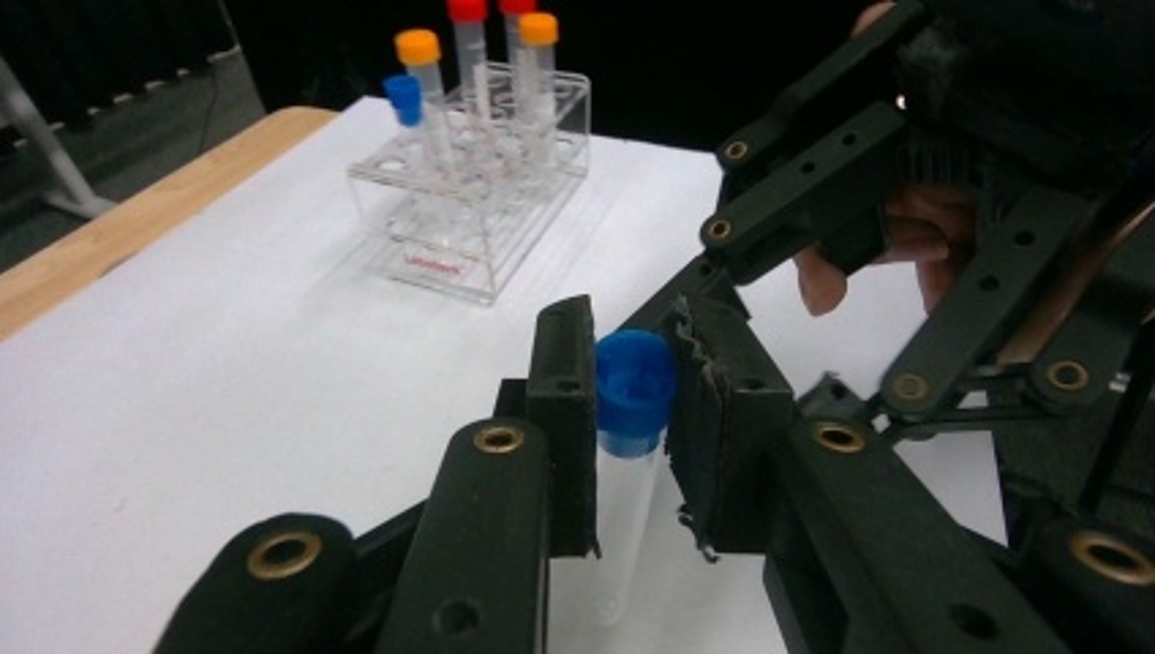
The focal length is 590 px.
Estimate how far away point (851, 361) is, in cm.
30.8
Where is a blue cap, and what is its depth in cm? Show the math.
Pixel: (636, 361)
Opposite edges: (636, 331), (636, 456)
Size in pixels = 456 − 331 = 125 px
Real size ≈ 2.0 cm
Distance from the camera = focal length × real size ÷ size in pixels = 590 × 2.0 ÷ 125 = 9.4 cm
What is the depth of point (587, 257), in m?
0.371
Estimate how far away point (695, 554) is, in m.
0.235
